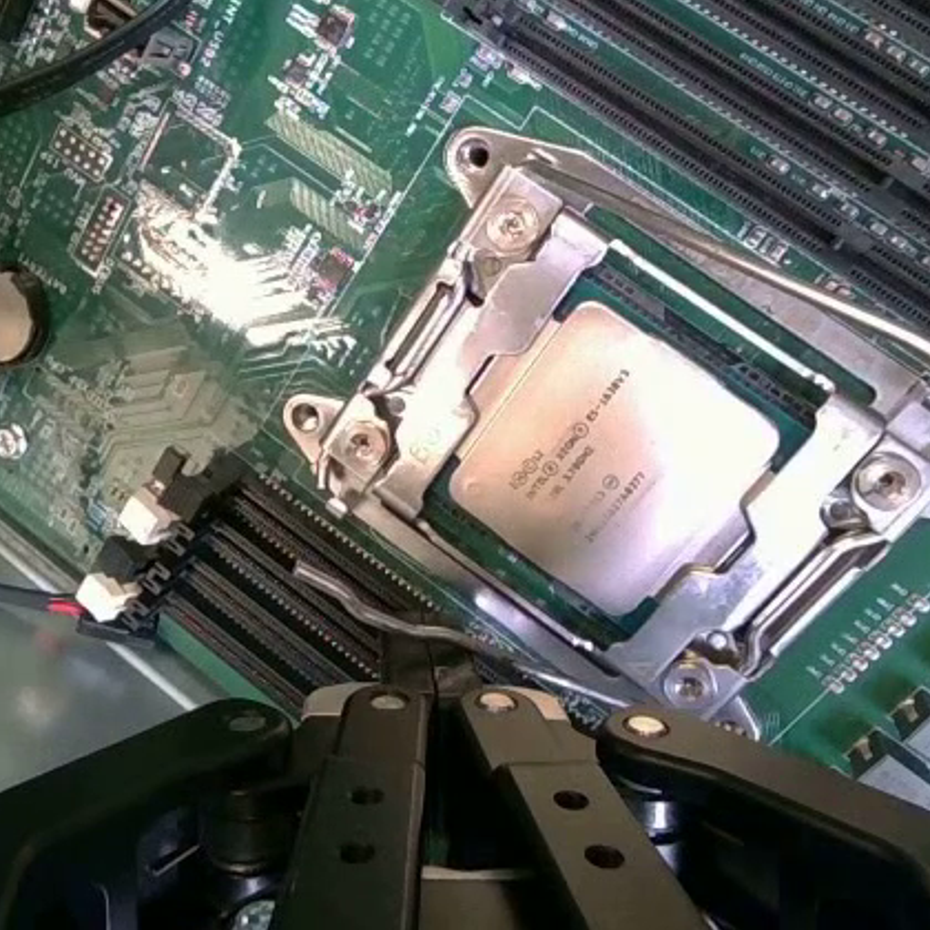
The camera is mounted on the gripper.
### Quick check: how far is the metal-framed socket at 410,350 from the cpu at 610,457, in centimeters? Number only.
3.8

